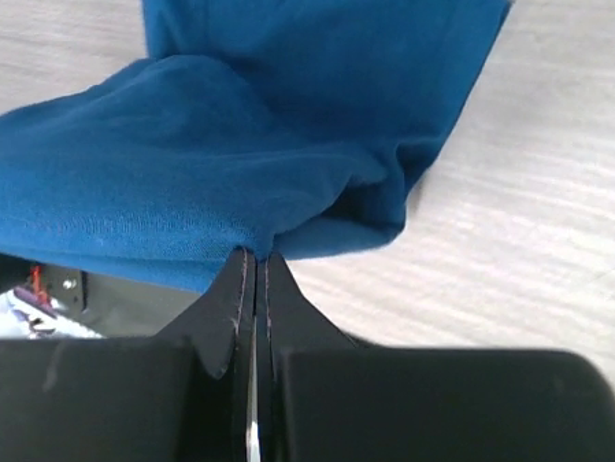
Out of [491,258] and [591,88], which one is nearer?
[591,88]

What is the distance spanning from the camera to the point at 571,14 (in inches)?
10.11

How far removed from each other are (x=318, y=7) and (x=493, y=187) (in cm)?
14.2

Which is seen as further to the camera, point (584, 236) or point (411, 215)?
point (411, 215)

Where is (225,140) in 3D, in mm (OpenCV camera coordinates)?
(-41, -45, 264)

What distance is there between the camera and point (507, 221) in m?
0.309

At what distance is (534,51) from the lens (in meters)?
0.270

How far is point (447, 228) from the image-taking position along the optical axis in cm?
32.7

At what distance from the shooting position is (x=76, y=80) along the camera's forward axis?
0.433m

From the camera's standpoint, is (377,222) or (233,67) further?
(233,67)

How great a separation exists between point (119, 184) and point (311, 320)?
105 millimetres

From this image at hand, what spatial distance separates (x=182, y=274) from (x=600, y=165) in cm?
22.2

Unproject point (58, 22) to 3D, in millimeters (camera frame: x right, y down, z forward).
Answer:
(-207, -173, 419)

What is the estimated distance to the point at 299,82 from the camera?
32.2 centimetres

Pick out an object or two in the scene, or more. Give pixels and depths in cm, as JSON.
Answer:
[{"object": "cloth", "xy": [240, 140], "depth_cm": 27.2}]

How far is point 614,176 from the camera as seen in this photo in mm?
275

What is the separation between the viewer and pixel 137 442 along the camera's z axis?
31 mm

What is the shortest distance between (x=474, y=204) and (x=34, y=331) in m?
0.521
